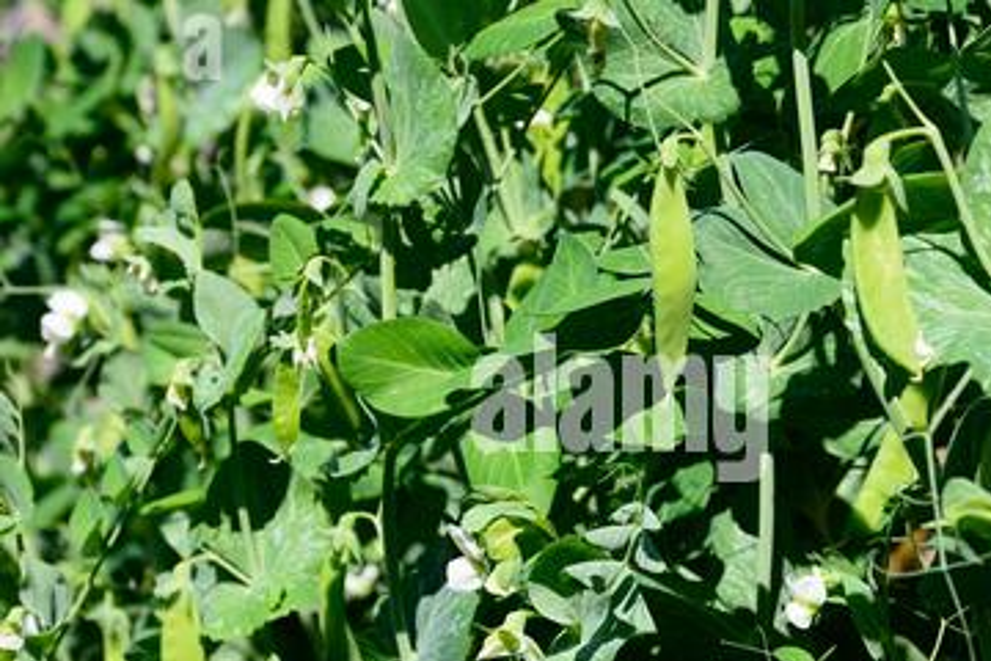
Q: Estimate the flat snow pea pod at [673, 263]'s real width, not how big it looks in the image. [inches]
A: Roughly 0.5 in
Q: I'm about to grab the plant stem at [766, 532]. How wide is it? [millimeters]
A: Roughly 4 mm
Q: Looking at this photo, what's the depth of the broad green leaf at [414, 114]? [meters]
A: Roughly 0.895 m
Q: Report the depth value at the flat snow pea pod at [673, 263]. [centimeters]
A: Roughly 81.3 cm
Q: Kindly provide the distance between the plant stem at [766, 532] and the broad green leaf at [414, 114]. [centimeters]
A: Roughly 17.5 cm
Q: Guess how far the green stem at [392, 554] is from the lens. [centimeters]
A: Roughly 92.9 cm
